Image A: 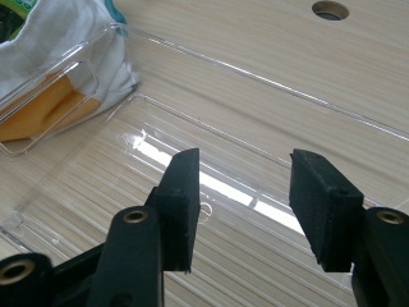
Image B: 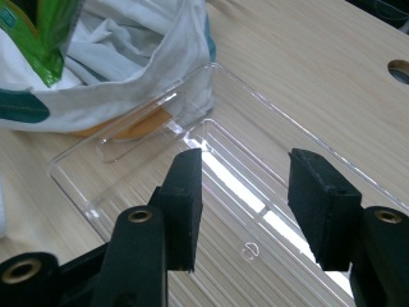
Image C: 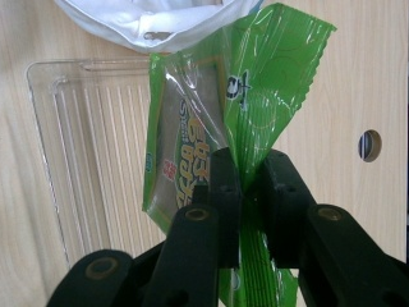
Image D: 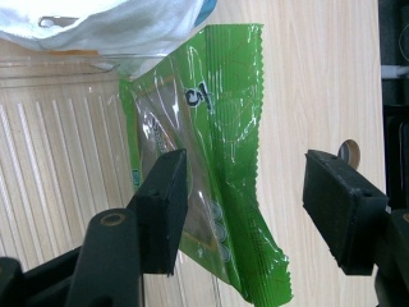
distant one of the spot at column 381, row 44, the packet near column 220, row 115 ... The spot at column 381, row 44.
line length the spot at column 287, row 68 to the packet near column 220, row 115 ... 228 mm.
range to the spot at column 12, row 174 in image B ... 267 mm.
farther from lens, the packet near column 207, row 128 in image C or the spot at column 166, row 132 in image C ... The spot at column 166, row 132 in image C.
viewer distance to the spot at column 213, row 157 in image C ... 92 mm.
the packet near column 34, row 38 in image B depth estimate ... 164 mm.
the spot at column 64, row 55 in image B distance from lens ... 172 mm.
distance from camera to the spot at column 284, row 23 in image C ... 69 mm.
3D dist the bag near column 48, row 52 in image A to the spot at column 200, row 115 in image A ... 130 mm.
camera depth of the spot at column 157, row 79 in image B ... 219 mm.
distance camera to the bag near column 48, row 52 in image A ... 196 mm.
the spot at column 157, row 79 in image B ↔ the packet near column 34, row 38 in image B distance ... 82 mm.
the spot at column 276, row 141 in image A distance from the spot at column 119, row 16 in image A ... 198 mm.
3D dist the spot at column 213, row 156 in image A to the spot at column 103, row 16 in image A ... 146 mm.
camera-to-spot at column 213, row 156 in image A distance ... 242 mm.
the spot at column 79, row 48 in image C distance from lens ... 276 mm.
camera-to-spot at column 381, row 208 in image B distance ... 69 mm.
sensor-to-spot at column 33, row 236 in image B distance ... 240 mm.
